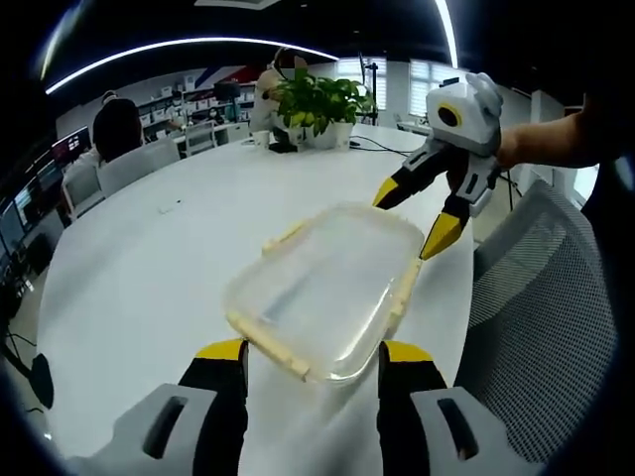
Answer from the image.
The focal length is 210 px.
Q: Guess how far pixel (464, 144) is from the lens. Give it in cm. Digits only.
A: 15.5
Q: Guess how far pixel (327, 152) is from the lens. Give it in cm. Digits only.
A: 71.5
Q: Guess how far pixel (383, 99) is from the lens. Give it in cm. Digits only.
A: 429.9
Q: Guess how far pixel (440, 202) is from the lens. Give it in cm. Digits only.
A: 40.6
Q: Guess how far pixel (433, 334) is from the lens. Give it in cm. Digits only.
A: 17.4
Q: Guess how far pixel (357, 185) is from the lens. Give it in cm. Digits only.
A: 45.5
